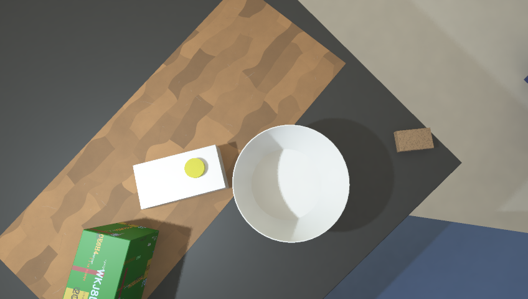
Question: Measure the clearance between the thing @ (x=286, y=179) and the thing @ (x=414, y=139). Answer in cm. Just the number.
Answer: 14.2

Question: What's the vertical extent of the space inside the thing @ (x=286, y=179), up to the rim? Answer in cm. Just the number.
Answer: 9.1

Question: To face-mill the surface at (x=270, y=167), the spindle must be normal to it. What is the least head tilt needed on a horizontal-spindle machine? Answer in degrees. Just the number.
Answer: 90

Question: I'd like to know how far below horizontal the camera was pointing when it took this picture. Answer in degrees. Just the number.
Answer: 81

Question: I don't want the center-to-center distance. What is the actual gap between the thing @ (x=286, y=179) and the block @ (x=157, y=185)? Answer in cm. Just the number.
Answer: 2.6

